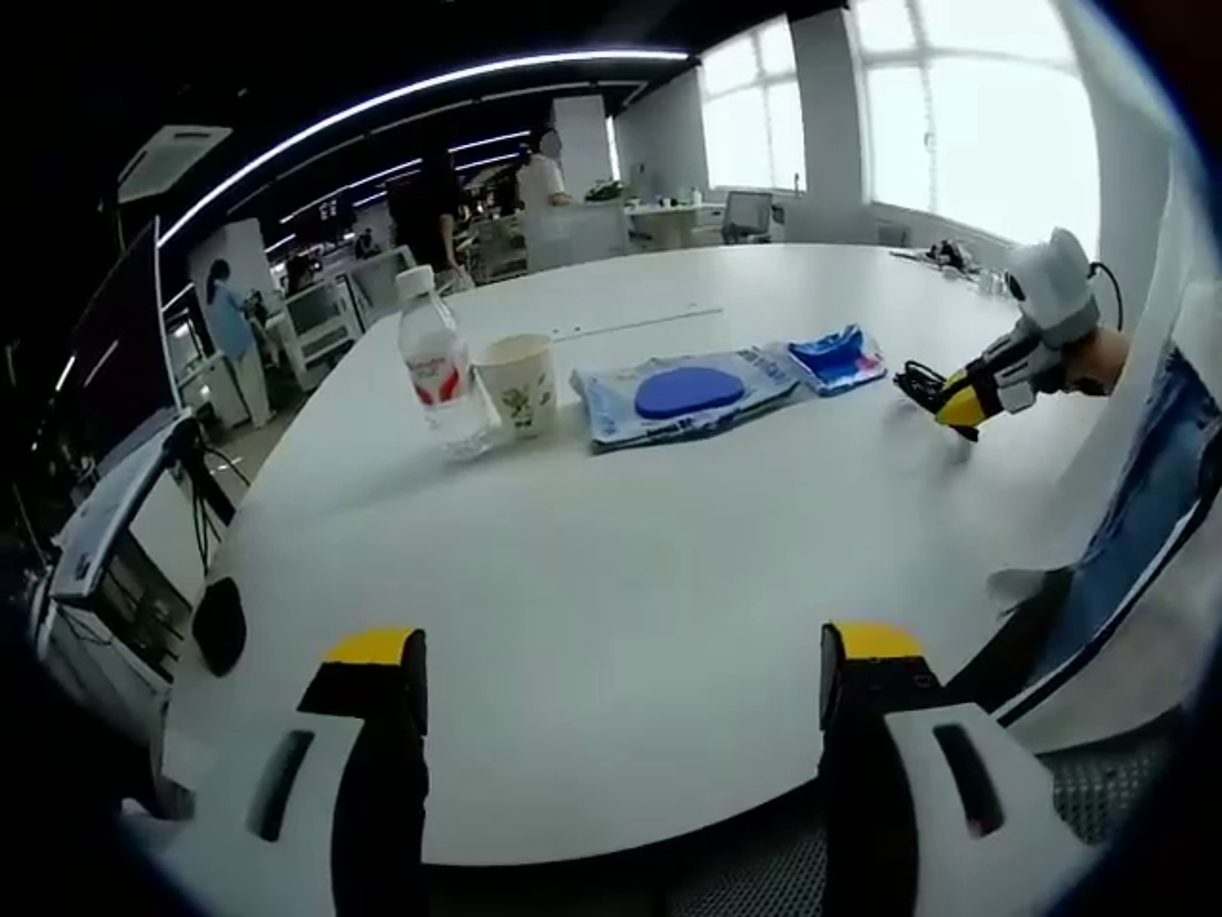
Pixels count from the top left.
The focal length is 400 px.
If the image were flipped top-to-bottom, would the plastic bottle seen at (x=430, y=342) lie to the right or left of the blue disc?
Left
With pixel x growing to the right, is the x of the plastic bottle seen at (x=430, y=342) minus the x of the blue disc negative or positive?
Negative
